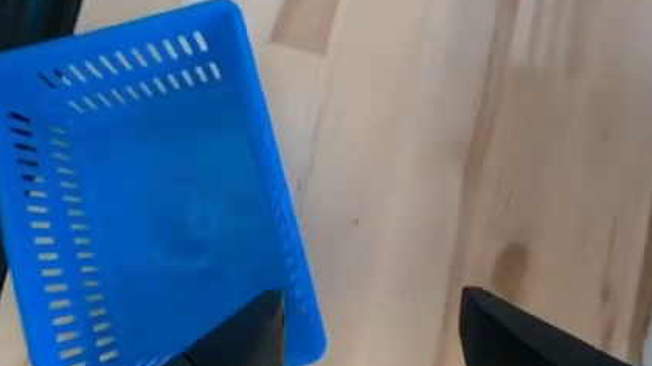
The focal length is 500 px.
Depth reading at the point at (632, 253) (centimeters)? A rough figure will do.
About 26 cm
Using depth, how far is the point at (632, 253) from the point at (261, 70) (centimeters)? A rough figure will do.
About 22 cm
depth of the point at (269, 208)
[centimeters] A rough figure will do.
About 26 cm
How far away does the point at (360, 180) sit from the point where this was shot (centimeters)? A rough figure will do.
About 26 cm
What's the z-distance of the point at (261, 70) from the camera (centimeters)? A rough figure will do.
About 27 cm
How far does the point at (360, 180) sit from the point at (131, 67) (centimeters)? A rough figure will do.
About 12 cm
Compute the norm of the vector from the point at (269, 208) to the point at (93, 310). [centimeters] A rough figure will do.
About 10 cm
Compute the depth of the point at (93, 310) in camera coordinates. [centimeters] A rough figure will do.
About 24 cm
